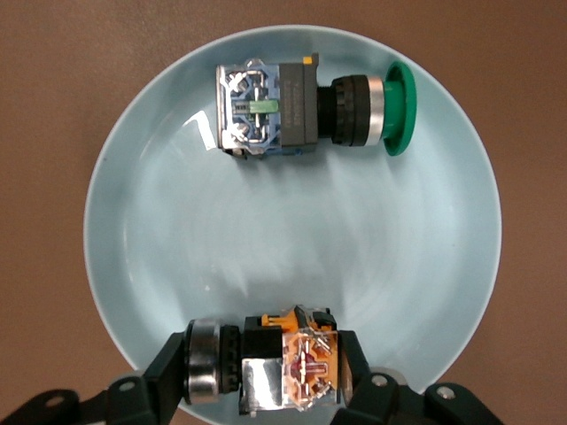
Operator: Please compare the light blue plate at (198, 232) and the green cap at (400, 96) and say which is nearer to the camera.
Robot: The green cap.
